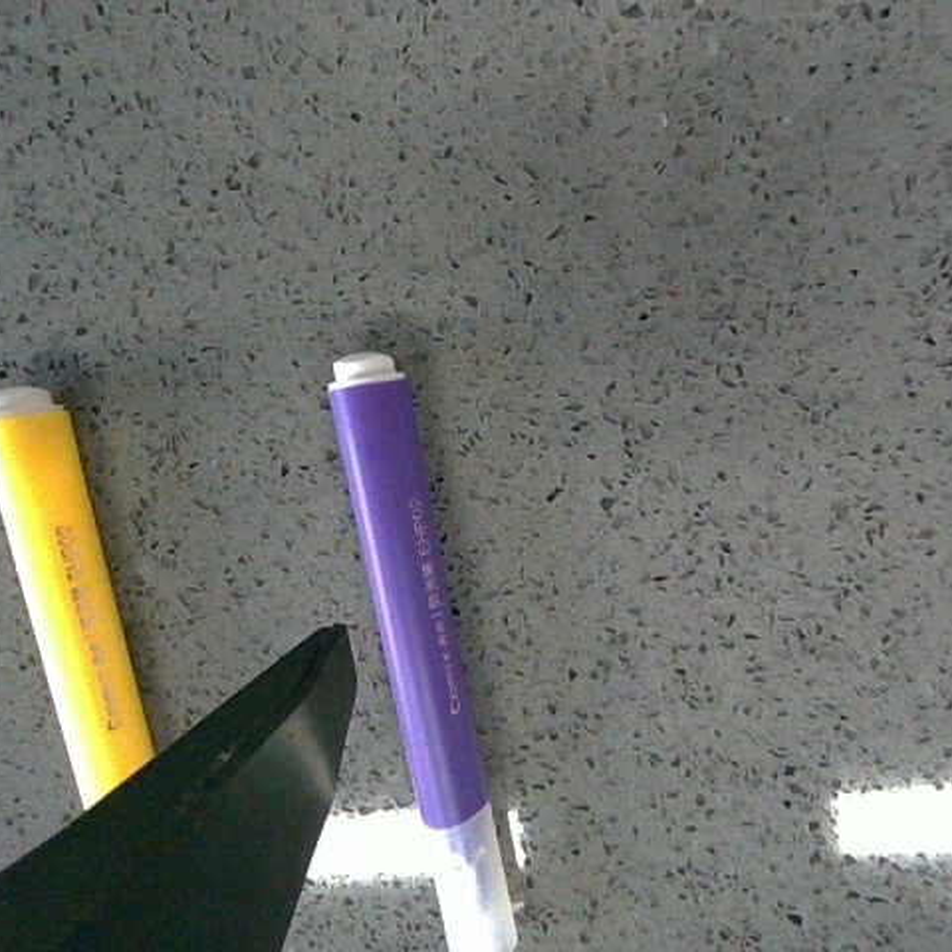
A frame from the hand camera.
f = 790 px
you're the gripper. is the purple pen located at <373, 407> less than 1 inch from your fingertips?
no
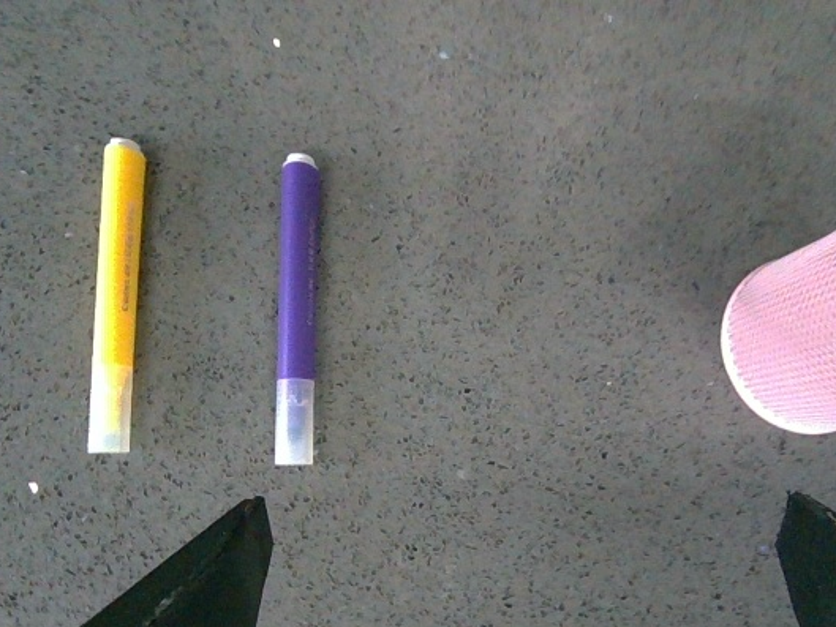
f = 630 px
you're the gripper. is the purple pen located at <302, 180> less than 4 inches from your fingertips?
no
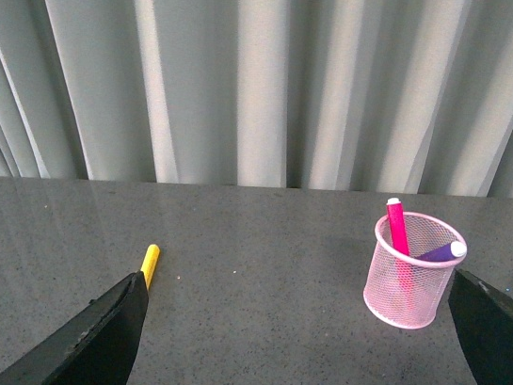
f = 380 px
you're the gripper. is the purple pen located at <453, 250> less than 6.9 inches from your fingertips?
no
